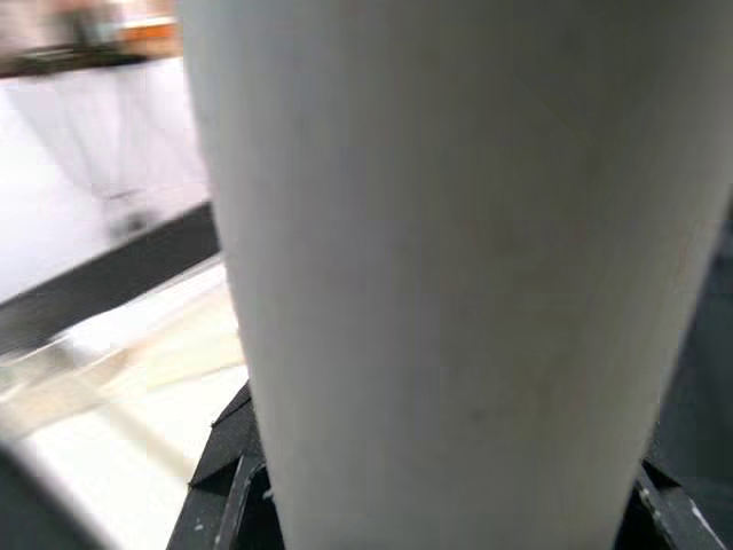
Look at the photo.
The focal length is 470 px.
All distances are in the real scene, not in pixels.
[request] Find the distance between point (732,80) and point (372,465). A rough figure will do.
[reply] about 2 inches
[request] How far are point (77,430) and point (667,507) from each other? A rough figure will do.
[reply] about 13 inches
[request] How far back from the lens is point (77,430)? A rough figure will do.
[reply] about 11 inches
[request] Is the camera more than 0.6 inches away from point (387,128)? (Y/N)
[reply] Y
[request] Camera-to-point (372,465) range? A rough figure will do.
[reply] about 2 inches
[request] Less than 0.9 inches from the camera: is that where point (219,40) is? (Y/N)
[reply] N
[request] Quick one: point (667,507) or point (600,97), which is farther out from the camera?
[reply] point (667,507)
